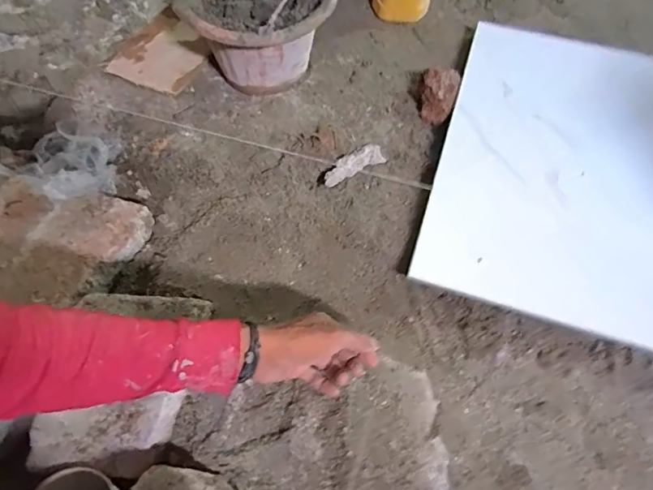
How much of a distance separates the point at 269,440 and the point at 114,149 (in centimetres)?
50.2

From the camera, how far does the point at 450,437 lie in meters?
0.496

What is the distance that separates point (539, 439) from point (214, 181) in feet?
1.769

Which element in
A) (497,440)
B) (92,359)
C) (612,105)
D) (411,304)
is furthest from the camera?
(612,105)

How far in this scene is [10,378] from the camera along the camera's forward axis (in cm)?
33.3

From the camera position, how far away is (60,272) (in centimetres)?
58.3

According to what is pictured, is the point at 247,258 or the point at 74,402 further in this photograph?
the point at 247,258

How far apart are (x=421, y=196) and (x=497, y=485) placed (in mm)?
371

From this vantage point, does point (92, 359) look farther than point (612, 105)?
No

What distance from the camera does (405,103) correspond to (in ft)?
2.564

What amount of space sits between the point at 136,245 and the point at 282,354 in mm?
317

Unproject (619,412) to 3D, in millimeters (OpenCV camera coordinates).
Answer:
(342, 196, 529)

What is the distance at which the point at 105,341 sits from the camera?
0.365 m

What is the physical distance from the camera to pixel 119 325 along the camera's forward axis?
37.5 cm

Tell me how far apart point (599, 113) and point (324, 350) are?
609 mm

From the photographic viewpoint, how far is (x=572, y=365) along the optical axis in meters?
0.550

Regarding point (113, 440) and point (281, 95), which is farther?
point (281, 95)

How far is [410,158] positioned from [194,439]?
0.500 meters

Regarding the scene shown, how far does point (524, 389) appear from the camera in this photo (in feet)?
1.746

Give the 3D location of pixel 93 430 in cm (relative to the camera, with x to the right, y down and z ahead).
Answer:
(-24.9, 19.8, 48.4)

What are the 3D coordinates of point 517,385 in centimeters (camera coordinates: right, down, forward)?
(22.6, 16.6, 53.4)

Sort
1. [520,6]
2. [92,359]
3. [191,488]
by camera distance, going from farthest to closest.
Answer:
[520,6]
[191,488]
[92,359]

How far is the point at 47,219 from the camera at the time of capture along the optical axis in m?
0.611
